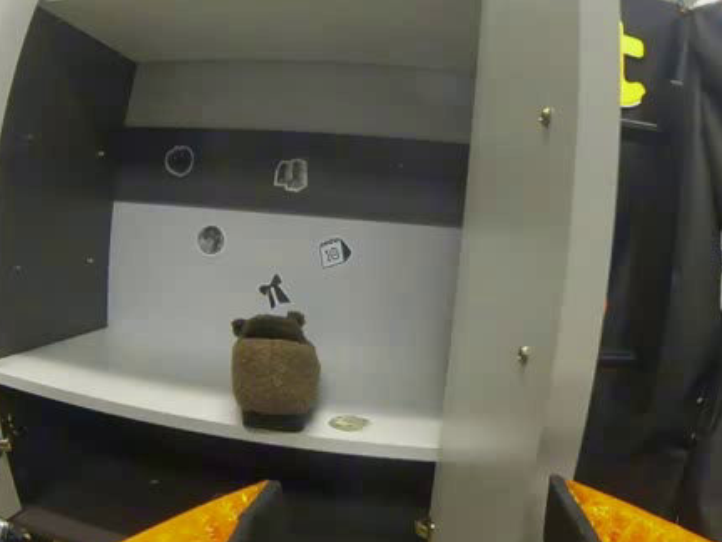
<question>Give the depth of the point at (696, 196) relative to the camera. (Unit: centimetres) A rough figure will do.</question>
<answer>97</answer>
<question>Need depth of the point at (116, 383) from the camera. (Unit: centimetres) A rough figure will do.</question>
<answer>49</answer>
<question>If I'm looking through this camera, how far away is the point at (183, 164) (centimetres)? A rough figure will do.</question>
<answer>72</answer>
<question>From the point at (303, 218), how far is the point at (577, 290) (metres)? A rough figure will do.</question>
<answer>0.58</answer>
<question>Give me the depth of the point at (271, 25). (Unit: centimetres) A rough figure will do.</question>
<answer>54</answer>
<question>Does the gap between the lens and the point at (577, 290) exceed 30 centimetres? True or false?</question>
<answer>False.</answer>
